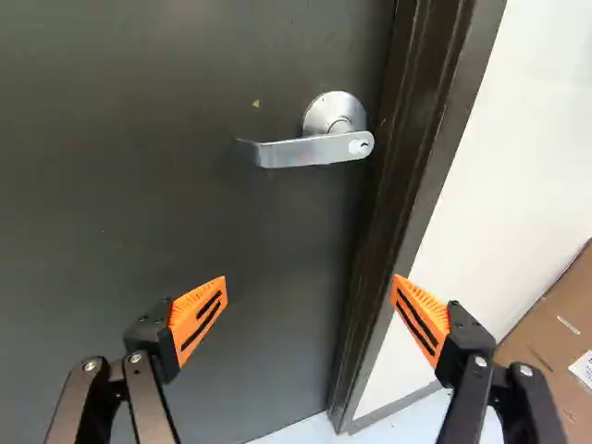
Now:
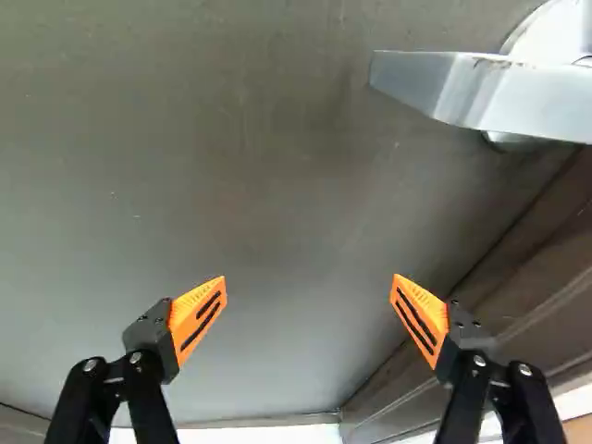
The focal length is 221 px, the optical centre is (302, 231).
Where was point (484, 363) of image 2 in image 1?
on the gripper
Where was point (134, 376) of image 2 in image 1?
on the gripper
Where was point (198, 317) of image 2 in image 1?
on the gripper
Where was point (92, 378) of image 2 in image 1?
on the gripper
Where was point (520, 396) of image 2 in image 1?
on the gripper
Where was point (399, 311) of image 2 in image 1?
on the gripper
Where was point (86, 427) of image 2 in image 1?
on the gripper
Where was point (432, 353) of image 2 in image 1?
on the gripper
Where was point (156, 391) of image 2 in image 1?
on the gripper
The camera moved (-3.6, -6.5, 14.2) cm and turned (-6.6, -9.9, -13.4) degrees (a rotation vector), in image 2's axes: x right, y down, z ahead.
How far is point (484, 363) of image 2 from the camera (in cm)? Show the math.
Match in image 1: it moves with the camera, so can't triangulate
Depth ≈ 10.2 cm
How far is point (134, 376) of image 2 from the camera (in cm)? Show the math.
Match in image 1: it moves with the camera, so can't triangulate
Depth ≈ 9.6 cm
